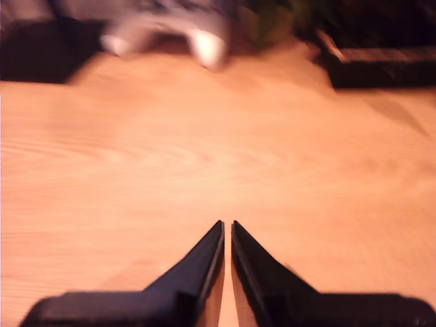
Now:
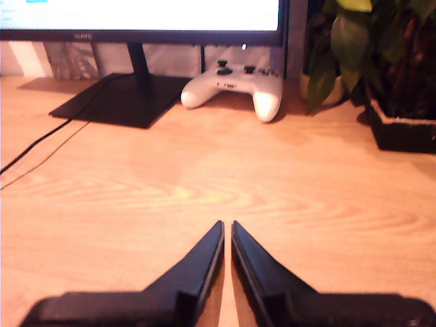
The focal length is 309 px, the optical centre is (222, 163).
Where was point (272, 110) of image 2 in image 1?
[218, 54]
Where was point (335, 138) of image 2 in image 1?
[288, 83]
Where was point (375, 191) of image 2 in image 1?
[332, 138]
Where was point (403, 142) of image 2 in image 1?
[360, 82]
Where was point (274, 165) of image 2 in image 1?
[223, 118]
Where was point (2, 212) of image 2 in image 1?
out of view
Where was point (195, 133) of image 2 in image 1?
[130, 85]
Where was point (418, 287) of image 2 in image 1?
[382, 240]
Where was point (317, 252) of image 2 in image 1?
[273, 212]
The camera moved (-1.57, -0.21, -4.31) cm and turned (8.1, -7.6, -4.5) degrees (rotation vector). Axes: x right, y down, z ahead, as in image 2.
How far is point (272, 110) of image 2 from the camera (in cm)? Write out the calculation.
Match in image 1: (218, 54)
Lens distortion: small
With the camera's turn undone = (218, 54) rotated by (-8.1, 7.6, 4.5) degrees = (265, 102)
Disparity in y = 102 - 110 = -8 px, too small to triangulate
Depth by eye ~ 42.2 cm
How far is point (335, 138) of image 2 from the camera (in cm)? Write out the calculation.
Match in image 1: (288, 83)
Lens distortion: small
With the camera's turn undone = (288, 83) rotated by (-8.1, 7.6, 4.5) degrees = (335, 133)
Disparity in y = 133 - 138 = -5 px, too small to triangulate
Depth by eye ~ 38.7 cm
